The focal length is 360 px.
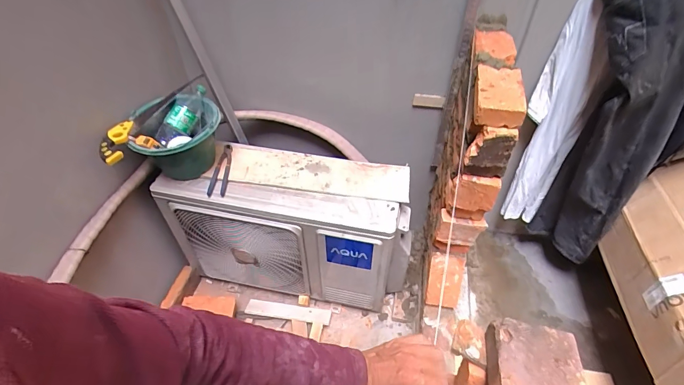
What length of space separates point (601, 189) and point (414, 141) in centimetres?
64.2

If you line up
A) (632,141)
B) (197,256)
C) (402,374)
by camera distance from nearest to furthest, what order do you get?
(402,374), (632,141), (197,256)

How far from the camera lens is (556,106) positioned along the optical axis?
45.20 inches

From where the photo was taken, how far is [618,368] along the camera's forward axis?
117.1cm

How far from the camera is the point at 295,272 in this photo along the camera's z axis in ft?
4.306

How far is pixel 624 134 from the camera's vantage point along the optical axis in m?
1.030

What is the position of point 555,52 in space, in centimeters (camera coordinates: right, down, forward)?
(64.4, -42.1, 109.2)

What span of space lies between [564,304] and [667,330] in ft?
1.632

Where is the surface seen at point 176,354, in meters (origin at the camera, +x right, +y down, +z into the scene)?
(-0.133, 0.131, 0.292)

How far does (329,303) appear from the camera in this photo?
1.436 meters

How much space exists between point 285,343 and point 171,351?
15.5 cm

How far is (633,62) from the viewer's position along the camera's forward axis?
0.866 m

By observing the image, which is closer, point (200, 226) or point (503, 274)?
point (200, 226)

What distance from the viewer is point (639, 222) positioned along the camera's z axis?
106.9 cm

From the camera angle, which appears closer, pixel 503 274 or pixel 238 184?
pixel 238 184

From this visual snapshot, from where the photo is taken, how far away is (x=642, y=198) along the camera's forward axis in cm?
110.0

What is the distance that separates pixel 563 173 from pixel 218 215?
1.157 meters

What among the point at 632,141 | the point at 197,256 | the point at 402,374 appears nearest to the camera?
the point at 402,374

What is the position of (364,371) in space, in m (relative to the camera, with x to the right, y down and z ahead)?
(0.028, 0.223, 0.452)

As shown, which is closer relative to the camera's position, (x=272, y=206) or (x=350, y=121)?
(x=272, y=206)

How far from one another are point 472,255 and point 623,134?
0.688 meters

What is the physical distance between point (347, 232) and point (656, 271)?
814mm

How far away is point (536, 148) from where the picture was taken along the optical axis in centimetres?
125.1
